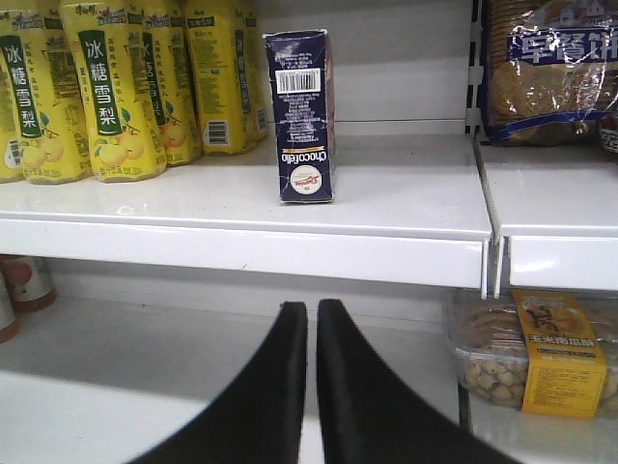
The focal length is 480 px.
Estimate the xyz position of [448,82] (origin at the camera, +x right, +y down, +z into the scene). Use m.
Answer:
(0.172, -0.165, 0.589)

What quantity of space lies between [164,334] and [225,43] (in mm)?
471

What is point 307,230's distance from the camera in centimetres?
32.5

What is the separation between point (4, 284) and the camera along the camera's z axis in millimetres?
804

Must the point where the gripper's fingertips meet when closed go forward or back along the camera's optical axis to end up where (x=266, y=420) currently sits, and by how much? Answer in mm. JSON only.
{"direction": "back", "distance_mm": 53}

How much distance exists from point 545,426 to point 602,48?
0.396 metres

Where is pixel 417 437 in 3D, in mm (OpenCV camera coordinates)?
(14, 29, 63)

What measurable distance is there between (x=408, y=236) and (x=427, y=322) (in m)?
0.435

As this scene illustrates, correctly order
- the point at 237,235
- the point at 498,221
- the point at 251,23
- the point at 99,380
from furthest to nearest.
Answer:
1. the point at 99,380
2. the point at 251,23
3. the point at 237,235
4. the point at 498,221

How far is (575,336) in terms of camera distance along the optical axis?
1.724 ft

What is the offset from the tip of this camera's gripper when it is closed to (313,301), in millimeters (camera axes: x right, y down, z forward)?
(7, 102, 620)

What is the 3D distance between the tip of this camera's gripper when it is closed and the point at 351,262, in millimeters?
191

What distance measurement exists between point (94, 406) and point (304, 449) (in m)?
0.288

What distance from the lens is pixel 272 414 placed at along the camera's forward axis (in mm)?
69

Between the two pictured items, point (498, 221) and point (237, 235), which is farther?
point (237, 235)

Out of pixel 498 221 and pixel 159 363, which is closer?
pixel 498 221

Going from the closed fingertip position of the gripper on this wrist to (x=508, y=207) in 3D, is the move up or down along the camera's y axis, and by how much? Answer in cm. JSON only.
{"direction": "up", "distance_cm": 3.6}

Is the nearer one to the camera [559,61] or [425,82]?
[559,61]

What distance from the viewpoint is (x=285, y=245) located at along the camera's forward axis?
0.321 m

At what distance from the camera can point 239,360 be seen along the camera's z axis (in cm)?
68.7

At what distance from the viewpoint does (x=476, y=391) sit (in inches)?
22.27

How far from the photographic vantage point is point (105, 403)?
623mm

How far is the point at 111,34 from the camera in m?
0.420

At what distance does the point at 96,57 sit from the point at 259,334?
0.470 metres

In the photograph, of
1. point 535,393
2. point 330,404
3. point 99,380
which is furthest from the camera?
point 99,380

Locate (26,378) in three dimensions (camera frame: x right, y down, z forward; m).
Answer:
(-0.401, 0.230, 0.682)

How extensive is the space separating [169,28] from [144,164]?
5.60 inches
